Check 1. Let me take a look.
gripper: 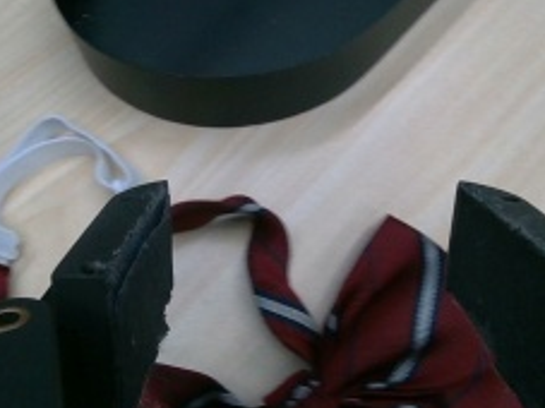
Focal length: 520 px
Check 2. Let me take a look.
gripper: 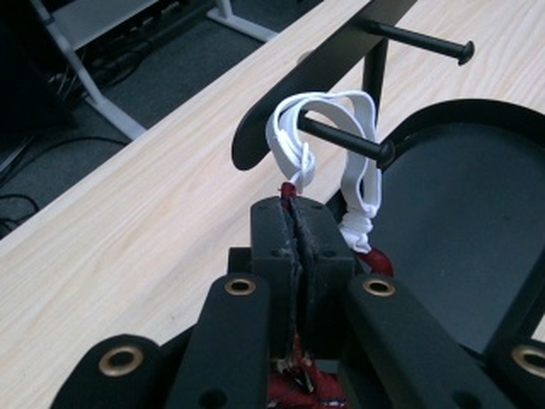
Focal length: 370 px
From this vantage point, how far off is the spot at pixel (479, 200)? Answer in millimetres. approx. 314mm
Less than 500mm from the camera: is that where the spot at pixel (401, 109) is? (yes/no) yes
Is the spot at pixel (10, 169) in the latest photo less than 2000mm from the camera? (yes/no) yes
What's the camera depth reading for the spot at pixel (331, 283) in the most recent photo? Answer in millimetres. approx. 79mm
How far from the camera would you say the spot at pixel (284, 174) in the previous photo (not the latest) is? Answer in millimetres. approx. 196mm
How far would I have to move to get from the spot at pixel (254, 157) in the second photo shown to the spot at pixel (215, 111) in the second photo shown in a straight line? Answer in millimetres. approx. 335mm
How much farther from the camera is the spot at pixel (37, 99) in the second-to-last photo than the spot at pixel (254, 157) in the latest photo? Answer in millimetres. 106mm
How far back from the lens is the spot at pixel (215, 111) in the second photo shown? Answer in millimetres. approx. 429mm
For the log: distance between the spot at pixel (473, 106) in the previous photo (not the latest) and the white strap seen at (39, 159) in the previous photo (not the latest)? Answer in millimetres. approx. 171mm
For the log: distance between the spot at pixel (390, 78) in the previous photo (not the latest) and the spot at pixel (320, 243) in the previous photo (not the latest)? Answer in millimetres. approx. 79mm
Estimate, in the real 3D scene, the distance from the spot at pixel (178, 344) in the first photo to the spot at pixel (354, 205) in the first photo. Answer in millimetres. approx. 77mm
